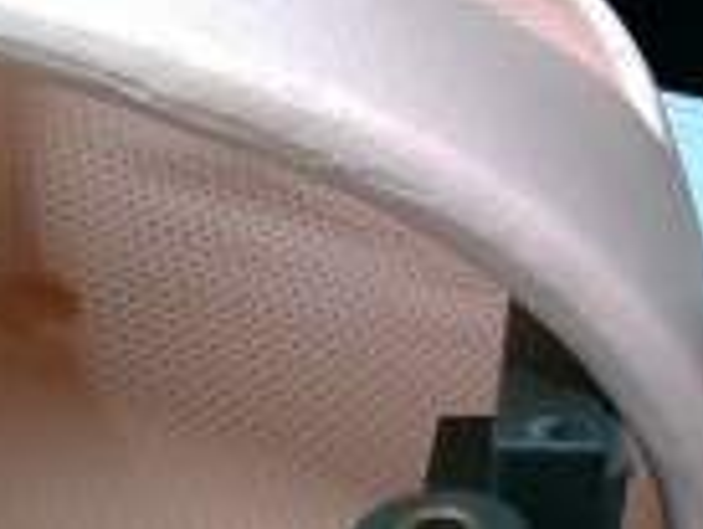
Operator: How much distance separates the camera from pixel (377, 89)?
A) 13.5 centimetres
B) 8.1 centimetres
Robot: B)
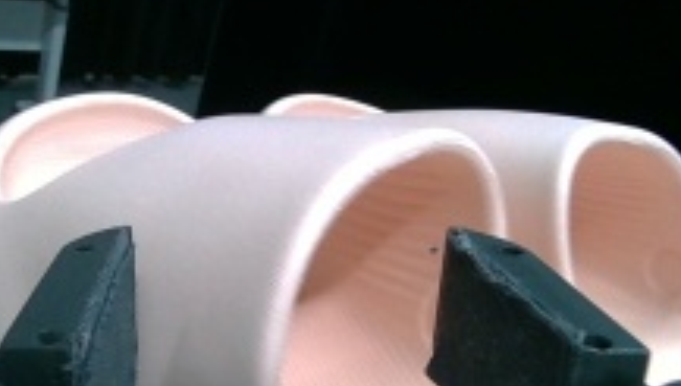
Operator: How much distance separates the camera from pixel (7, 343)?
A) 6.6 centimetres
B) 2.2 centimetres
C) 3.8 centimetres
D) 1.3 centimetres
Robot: A)
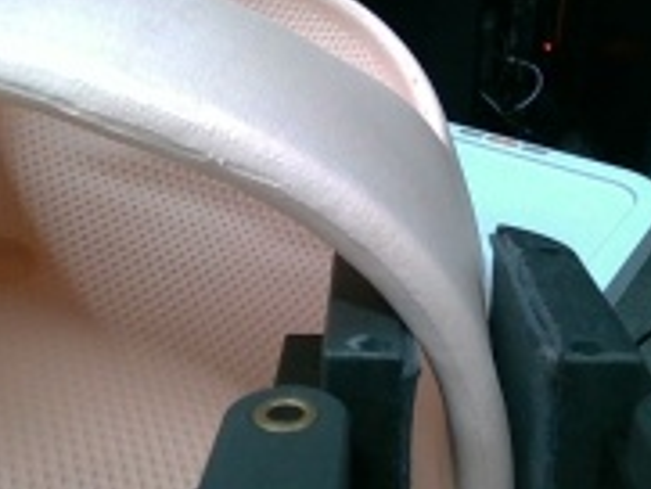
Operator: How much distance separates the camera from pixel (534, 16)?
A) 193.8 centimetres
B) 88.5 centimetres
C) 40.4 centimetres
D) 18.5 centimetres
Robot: A)
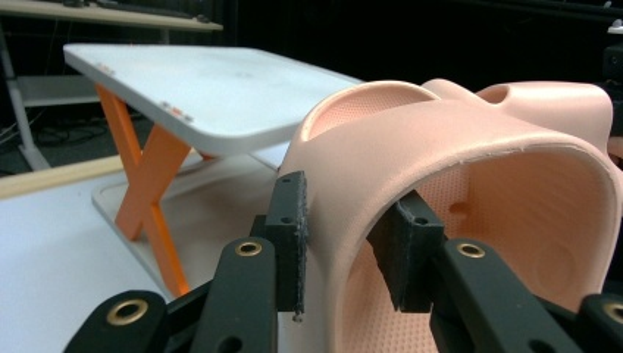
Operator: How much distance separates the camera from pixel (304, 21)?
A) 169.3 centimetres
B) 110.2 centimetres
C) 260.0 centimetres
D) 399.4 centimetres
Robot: A)
